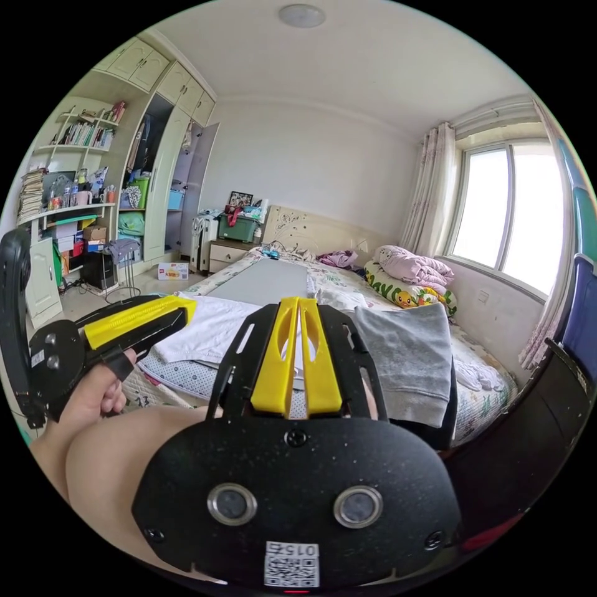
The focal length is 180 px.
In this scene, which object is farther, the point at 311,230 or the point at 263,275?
the point at 311,230

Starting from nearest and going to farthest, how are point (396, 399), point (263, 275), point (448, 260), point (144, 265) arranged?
point (396, 399) < point (263, 275) < point (448, 260) < point (144, 265)

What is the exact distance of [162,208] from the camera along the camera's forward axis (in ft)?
5.805

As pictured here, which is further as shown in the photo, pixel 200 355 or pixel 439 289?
pixel 439 289

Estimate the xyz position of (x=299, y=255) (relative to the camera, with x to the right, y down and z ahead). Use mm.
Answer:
(10, -498, 2013)

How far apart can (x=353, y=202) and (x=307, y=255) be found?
1.089 metres

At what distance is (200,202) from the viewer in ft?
7.114

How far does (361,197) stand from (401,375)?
253.1 centimetres

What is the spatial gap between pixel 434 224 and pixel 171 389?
7.893ft

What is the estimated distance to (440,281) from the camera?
1182mm

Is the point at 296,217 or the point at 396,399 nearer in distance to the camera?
the point at 396,399

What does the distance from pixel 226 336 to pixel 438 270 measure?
160.1 cm

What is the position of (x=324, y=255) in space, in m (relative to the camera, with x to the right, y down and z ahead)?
(0.344, -0.571, 2.294)

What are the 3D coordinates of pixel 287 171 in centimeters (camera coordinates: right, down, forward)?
(-15.3, -176.7, 207.7)

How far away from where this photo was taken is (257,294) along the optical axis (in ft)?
2.529

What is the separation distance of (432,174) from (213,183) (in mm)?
2960

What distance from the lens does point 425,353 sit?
34.0 centimetres

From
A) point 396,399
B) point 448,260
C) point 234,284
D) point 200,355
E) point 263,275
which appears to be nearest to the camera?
point 396,399

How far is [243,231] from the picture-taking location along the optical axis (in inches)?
81.51

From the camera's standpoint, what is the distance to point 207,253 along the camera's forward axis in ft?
6.537

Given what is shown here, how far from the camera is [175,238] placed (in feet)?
7.860

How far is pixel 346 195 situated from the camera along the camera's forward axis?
2.174 m

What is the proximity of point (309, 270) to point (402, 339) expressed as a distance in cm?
131.7
